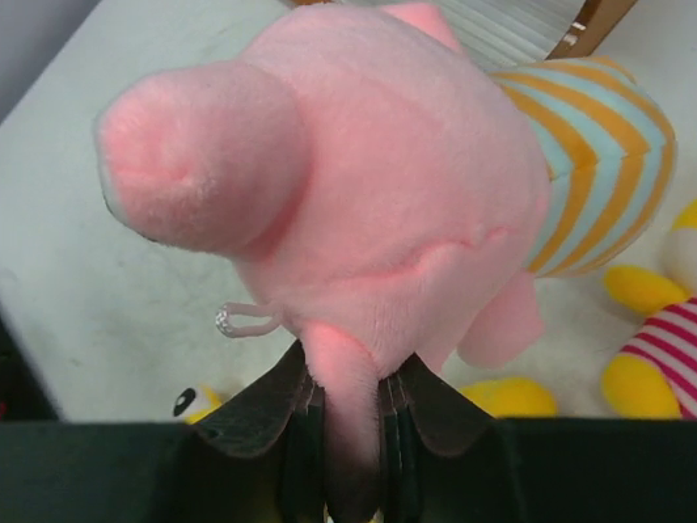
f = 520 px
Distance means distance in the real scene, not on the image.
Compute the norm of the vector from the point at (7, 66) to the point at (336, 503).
718 millimetres
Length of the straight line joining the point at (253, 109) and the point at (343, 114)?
18 millimetres
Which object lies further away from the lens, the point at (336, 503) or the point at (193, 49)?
the point at (193, 49)
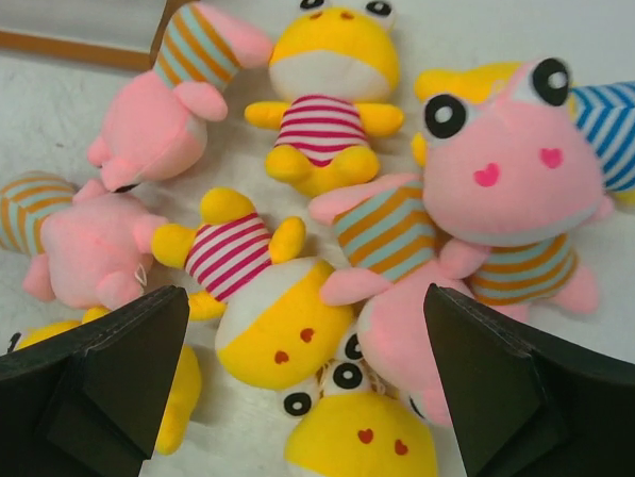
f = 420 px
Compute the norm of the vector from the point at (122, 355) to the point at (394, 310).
229 millimetres
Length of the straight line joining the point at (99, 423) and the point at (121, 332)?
20 millimetres
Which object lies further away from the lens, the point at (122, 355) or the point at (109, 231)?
the point at (109, 231)
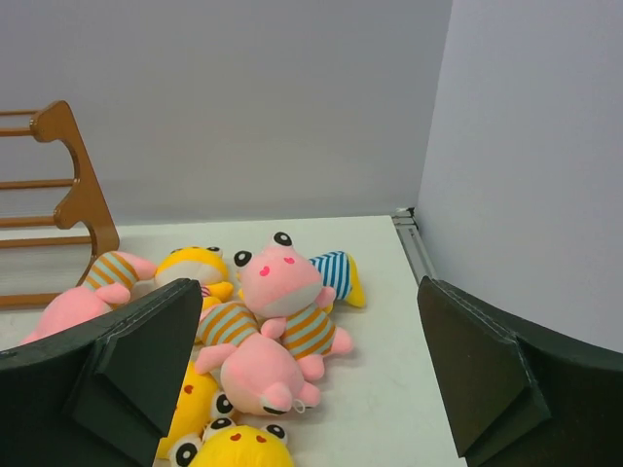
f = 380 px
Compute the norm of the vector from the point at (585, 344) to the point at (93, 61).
817 millimetres
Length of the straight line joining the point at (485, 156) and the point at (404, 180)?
296 millimetres
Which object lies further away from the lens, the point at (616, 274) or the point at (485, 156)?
the point at (485, 156)
